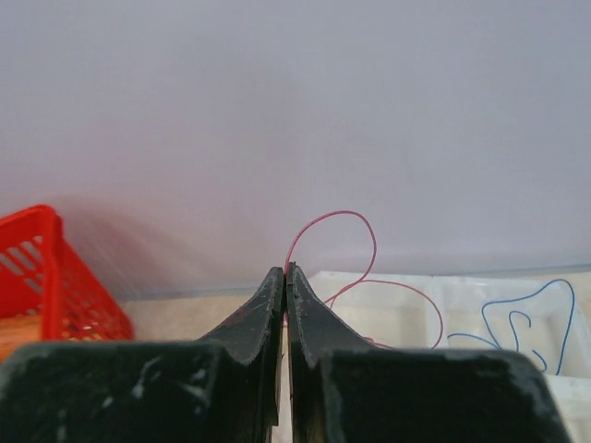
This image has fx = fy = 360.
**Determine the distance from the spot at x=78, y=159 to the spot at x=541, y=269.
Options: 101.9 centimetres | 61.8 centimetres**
61.8 centimetres

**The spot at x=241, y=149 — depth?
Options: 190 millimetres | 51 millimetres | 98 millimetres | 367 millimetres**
367 millimetres

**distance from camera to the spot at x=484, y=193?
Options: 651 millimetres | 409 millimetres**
409 millimetres

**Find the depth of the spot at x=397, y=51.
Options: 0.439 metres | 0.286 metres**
0.286 metres

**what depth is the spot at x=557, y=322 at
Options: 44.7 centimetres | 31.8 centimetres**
44.7 centimetres

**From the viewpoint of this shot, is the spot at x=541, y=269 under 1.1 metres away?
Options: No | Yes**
Yes

